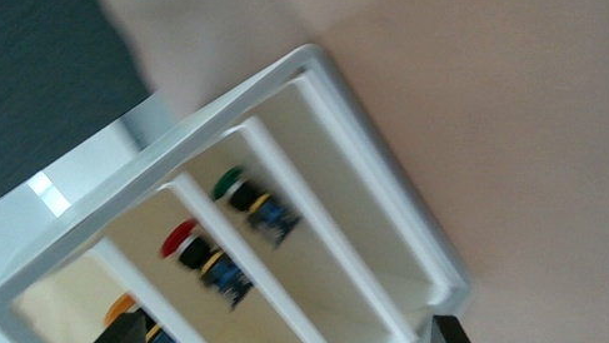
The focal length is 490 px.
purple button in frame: No
